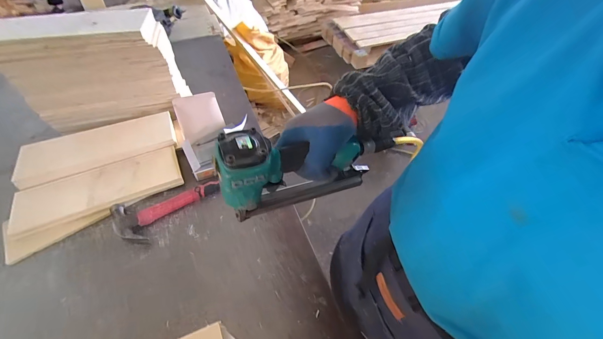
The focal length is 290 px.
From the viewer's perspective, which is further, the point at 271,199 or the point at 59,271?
the point at 59,271

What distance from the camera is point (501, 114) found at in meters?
0.23

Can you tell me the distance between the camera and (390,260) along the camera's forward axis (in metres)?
0.38

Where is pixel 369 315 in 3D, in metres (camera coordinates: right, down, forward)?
(0.109, 0.236, 0.464)

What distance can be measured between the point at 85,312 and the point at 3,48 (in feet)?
1.94

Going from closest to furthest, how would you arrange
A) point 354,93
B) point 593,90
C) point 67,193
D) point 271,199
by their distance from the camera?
point 593,90
point 354,93
point 271,199
point 67,193

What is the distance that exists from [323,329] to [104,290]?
0.41 m

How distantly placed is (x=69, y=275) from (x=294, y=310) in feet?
1.45

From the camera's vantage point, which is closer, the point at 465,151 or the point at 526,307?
the point at 526,307

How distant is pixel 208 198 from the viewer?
667mm

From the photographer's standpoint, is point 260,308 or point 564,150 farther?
point 260,308

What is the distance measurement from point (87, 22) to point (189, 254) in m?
0.58

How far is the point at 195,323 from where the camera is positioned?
503mm

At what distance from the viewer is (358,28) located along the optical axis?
2376 mm

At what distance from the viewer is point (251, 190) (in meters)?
0.35

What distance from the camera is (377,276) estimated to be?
40.3 cm

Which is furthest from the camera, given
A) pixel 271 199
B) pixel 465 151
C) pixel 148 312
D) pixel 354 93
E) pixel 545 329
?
pixel 148 312

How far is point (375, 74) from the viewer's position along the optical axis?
1.247 feet

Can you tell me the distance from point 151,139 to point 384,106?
1.969 ft

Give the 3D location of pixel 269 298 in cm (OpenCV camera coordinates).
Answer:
(-6.0, 24.3, 54.0)

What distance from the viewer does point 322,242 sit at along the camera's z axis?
1.33m

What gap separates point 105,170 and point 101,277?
252mm

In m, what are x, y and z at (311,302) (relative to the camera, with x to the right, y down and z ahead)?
(0.019, 0.250, 0.540)
